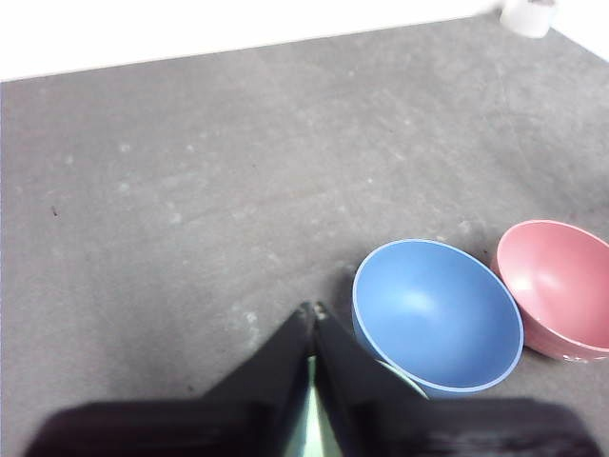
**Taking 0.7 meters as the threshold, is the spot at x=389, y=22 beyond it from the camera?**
Yes

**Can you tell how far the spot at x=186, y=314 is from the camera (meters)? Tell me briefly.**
Approximately 0.430 meters.

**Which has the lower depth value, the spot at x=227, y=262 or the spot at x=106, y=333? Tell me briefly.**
The spot at x=106, y=333 is in front.

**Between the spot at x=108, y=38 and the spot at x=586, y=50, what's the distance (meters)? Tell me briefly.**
About 0.966 meters, straight-line.

